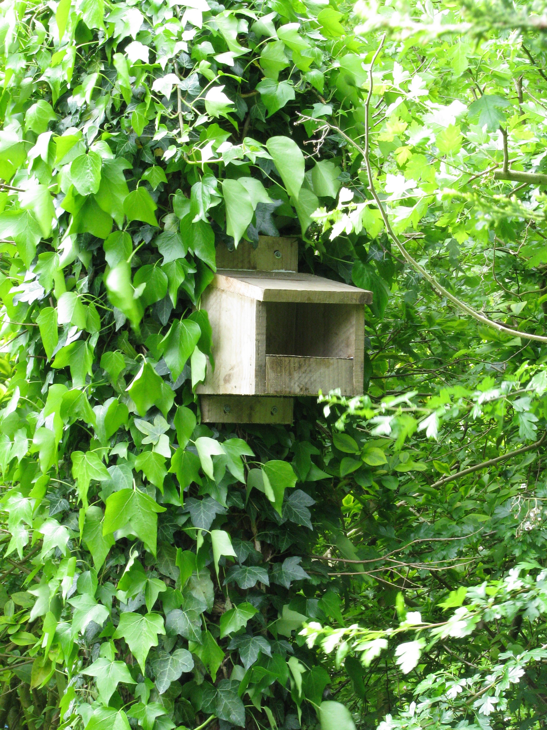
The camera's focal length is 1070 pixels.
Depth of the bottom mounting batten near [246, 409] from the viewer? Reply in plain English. About 165 cm.
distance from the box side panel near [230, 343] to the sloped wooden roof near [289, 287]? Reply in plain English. roughly 13 cm
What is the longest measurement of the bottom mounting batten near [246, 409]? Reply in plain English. About 14 cm.
